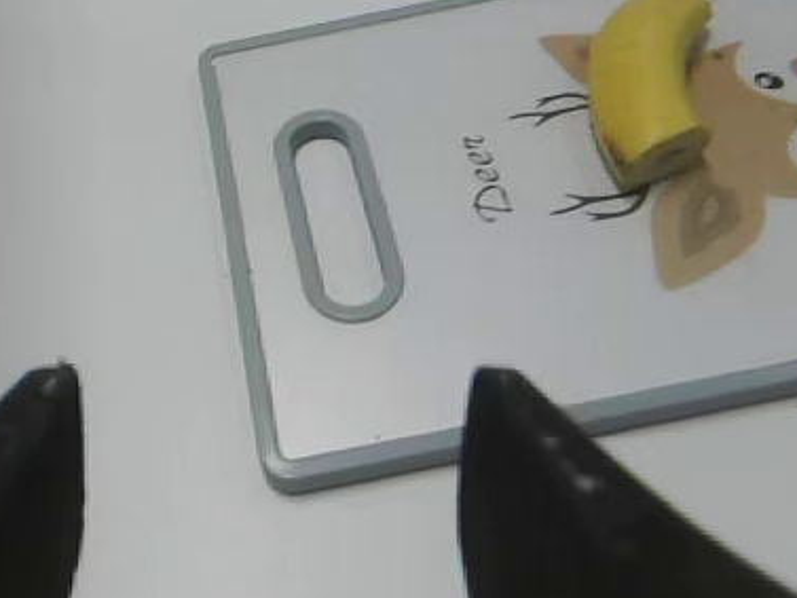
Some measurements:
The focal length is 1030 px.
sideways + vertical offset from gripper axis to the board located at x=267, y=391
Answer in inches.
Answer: Right 0.1 in; down 5.2 in.
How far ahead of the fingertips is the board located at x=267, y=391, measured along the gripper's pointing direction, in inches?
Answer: About 8.6 in.
